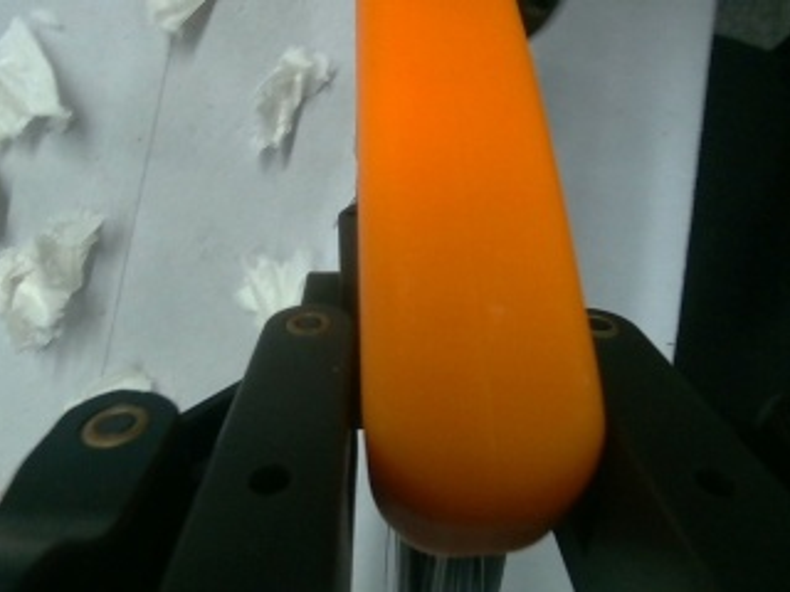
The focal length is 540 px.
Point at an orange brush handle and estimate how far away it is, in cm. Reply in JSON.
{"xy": [482, 381], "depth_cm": 6.5}
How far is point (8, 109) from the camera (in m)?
0.17
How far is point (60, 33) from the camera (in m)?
0.18
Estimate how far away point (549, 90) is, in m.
0.20
